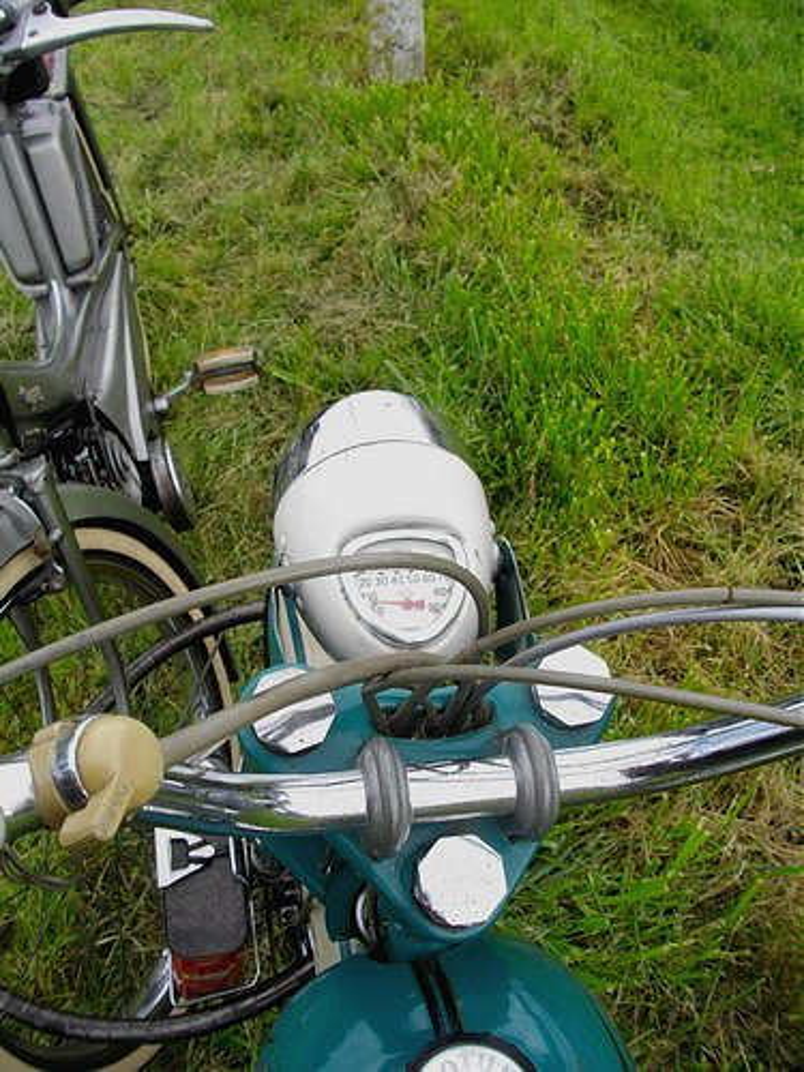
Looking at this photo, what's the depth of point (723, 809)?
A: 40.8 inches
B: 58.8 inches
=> B
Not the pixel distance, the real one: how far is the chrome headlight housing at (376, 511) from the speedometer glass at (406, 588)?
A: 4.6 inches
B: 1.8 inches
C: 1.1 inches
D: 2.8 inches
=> D
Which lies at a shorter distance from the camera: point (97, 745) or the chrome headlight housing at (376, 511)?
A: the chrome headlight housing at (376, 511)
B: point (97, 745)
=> B
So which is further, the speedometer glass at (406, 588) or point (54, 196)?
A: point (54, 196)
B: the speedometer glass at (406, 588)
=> A
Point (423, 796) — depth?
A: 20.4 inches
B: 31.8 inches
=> B
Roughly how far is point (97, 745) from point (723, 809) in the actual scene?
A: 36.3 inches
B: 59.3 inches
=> A
